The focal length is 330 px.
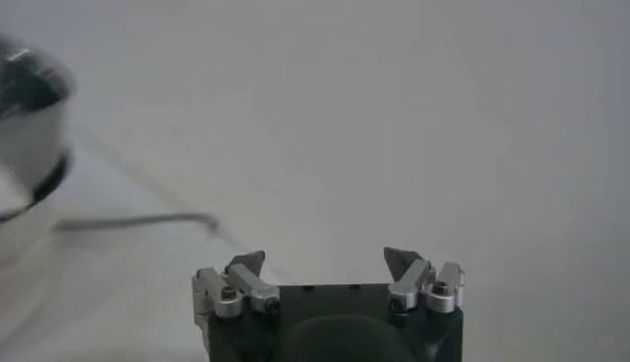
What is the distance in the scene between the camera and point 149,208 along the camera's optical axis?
21.07 inches

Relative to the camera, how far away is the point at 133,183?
57.2 cm

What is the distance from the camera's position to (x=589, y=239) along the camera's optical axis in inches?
14.79

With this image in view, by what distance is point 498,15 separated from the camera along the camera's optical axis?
0.35 m

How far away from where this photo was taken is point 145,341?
0.34 meters

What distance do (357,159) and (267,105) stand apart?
153 millimetres

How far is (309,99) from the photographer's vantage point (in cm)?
44.6

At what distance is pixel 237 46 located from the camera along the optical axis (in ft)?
1.51

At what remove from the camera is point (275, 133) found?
1.563 feet

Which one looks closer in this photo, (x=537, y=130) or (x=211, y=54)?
(x=537, y=130)

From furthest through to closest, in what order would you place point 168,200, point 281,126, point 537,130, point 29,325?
point 168,200
point 281,126
point 537,130
point 29,325

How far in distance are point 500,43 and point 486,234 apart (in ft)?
0.74

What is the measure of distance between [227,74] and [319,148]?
0.18 m

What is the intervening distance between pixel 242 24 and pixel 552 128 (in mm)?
412

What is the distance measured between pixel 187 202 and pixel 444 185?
417mm

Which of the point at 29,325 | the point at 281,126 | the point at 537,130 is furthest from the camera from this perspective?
the point at 281,126

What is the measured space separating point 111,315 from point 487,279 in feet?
1.50

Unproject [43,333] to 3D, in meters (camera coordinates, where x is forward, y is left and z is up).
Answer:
(0.312, 0.266, -0.143)

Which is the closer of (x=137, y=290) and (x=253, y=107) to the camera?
(x=137, y=290)

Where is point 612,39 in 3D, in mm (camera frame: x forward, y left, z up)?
(329, -302, 150)

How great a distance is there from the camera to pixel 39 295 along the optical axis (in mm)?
342

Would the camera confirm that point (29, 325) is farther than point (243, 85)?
No

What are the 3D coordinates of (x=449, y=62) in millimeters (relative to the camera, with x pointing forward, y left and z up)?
(379, -155, 146)
